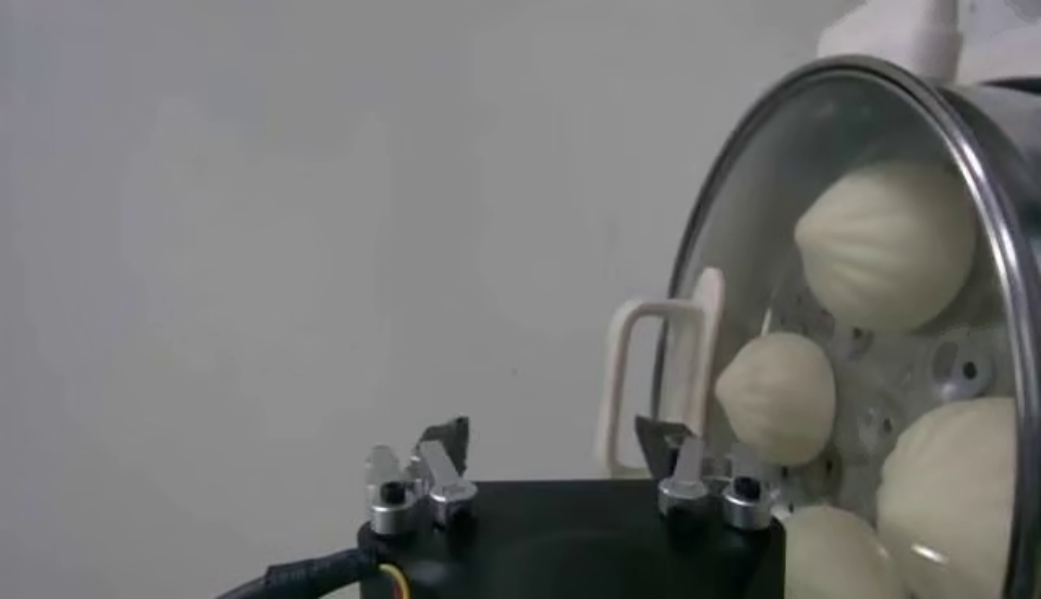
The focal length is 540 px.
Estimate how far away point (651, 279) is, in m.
0.586
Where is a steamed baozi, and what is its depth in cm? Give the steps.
Pixel: (887, 244)
Edges: (865, 167), (916, 328)
Size in the image = sqrt((916 - 865)^2 + (328 - 167)^2) = 169 px
Real size: about 7.8 cm
Depth = focal length * real size / size in the image = 540 * 7.8 / 169 = 24.9 cm
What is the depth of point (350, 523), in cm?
60.4
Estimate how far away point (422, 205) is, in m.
0.583
